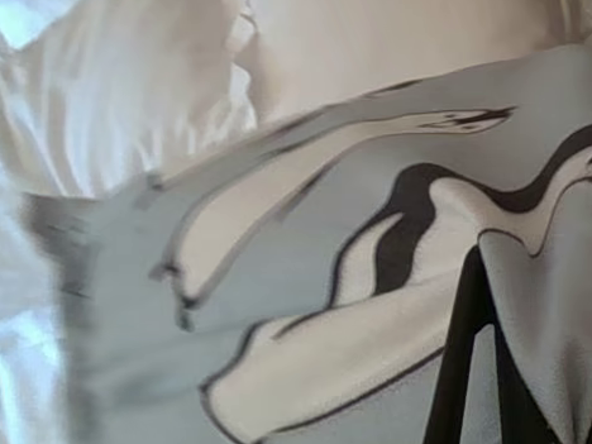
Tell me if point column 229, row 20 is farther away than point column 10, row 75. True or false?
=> false
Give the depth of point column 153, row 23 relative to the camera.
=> 91.1 centimeters
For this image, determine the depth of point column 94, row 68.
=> 92.6 centimeters
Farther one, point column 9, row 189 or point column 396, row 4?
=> point column 9, row 189
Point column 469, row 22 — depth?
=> 73.5 centimeters
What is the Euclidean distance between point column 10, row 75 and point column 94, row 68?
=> 13.8 centimeters
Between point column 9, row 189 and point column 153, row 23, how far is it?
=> 23.0 centimeters
